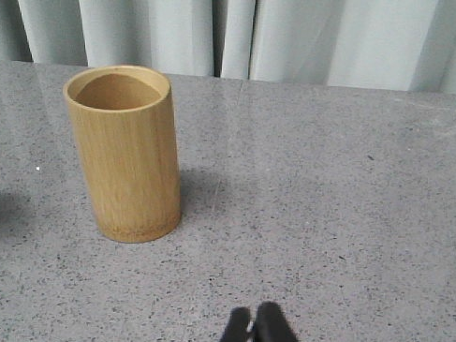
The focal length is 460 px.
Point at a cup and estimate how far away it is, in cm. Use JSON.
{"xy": [121, 112], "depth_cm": 32.2}
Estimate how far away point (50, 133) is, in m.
0.54
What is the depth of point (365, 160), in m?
0.53
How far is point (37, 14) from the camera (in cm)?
65.9
